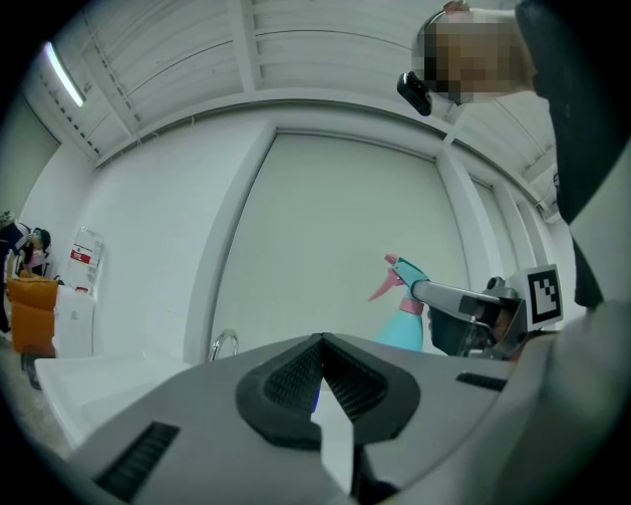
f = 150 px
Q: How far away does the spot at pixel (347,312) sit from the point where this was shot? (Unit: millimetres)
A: Approx. 653 millimetres.
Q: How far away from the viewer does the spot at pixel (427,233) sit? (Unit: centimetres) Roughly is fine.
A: Approx. 83 centimetres.
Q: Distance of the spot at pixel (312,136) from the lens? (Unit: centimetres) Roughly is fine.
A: Approx. 112 centimetres.
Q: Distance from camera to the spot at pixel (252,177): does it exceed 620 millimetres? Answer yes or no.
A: Yes.
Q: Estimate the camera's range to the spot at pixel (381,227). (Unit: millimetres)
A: Approx. 820 millimetres.
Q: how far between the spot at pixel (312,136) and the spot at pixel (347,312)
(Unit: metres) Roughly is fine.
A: Approx. 1.37 metres.
